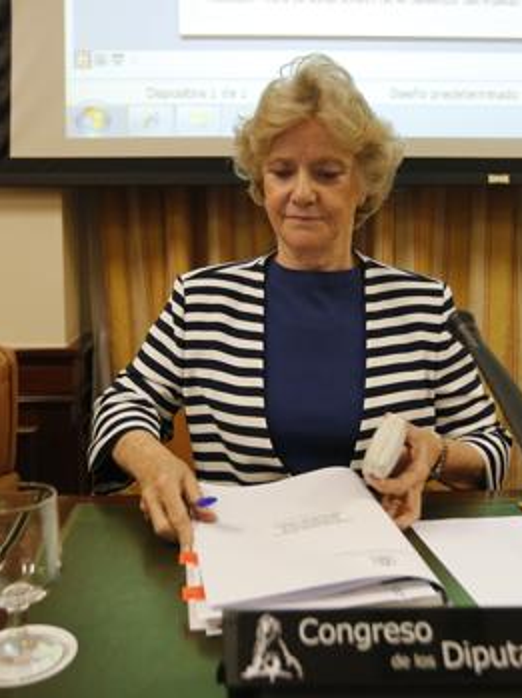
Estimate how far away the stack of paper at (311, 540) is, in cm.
79.6
